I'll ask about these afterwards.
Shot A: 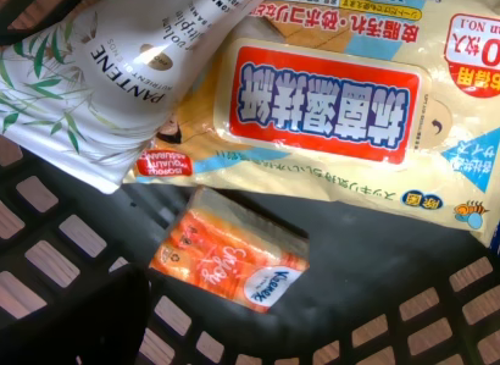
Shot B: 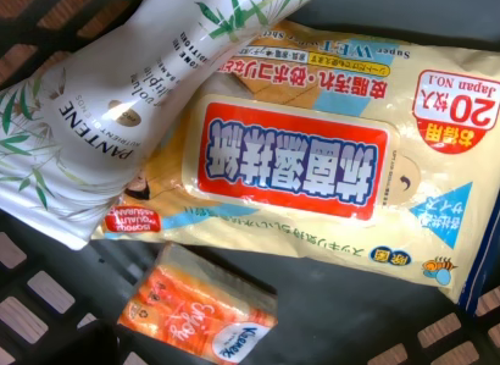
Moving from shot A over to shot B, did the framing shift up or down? up
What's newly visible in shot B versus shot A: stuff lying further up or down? up
